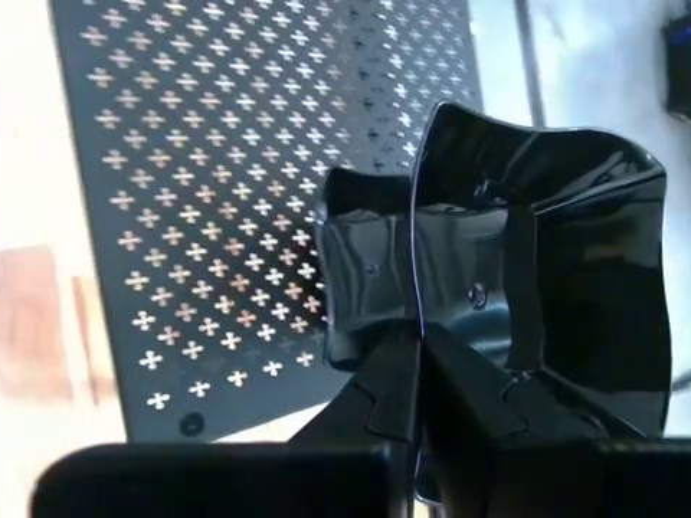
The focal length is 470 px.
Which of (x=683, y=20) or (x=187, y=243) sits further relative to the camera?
(x=683, y=20)

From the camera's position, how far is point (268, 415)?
21.0 centimetres

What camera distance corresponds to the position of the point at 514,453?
51 millimetres

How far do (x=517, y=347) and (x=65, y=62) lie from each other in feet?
0.63

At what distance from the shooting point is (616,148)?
122 millimetres

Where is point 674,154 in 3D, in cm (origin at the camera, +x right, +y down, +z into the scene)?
(153.0, -48.6, 205.4)

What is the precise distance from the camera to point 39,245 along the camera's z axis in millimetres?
285

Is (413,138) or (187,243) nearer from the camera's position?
(187,243)

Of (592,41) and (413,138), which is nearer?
(413,138)

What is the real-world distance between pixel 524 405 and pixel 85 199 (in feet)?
0.58

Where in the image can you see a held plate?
(542, 274)

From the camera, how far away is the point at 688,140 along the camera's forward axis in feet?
6.97

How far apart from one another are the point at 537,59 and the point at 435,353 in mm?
1896

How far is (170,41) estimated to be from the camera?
0.650 feet

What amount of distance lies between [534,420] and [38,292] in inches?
11.90

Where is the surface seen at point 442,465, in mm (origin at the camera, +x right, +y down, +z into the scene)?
(17, 37, 81)

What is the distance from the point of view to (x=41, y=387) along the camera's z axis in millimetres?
281

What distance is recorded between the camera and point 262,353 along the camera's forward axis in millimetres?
210
